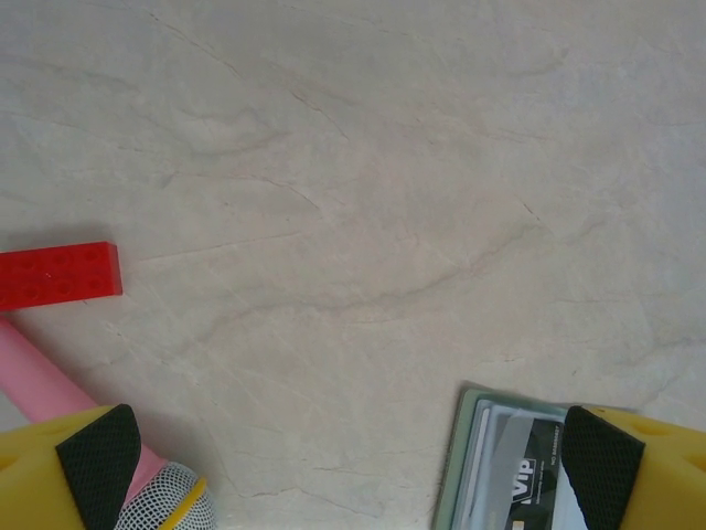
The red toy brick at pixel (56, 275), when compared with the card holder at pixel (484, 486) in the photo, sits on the left.
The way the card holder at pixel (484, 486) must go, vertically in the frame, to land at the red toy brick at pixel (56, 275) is up.
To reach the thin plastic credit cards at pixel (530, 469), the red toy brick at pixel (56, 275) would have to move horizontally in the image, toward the right.
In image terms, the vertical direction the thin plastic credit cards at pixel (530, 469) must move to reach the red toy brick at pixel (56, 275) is up.
